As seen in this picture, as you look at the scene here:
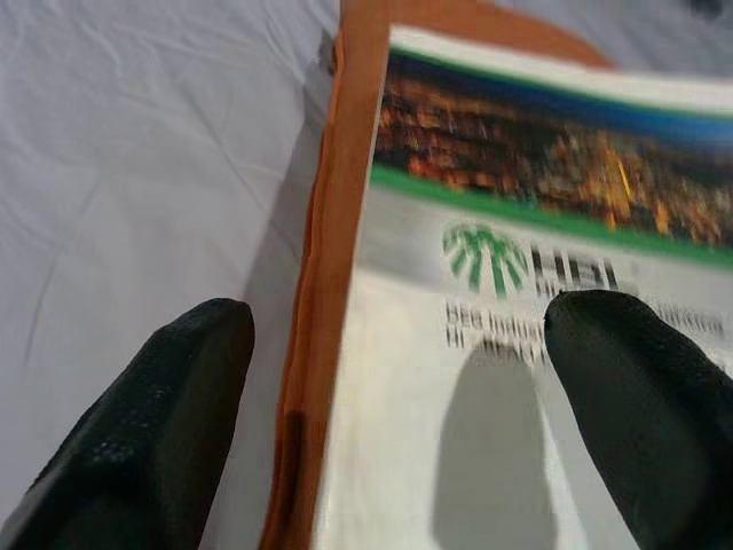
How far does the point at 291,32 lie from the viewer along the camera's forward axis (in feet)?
0.952

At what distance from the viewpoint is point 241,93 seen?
254mm

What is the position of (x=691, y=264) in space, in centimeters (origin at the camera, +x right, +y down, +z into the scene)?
(10.1, -0.4, 14.4)

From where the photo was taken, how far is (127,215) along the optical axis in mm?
199

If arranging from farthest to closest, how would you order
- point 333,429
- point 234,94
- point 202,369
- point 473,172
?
point 234,94 > point 473,172 > point 333,429 > point 202,369

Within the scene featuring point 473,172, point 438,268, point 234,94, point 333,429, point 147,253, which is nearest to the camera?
point 333,429

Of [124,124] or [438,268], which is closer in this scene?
[438,268]

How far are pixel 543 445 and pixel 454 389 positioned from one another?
0.023 metres

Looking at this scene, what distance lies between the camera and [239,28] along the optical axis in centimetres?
27.7

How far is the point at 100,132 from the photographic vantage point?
21.4 centimetres

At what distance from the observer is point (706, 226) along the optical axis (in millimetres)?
155

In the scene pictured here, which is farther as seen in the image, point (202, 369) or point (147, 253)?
point (147, 253)

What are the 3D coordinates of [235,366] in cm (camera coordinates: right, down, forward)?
(-2.6, 1.7, 8.7)

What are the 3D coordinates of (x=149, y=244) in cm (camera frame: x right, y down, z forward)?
(-9.4, -1.3, 19.6)

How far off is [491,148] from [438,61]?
0.182ft

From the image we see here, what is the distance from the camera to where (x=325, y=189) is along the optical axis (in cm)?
22.4

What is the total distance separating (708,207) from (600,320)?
11.7 cm

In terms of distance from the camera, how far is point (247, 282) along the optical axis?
20.3cm

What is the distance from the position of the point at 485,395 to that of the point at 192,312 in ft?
0.222

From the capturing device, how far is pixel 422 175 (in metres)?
0.152

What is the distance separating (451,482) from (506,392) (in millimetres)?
26

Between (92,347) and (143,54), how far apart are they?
164mm

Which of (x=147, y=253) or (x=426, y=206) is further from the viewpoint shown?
(x=147, y=253)
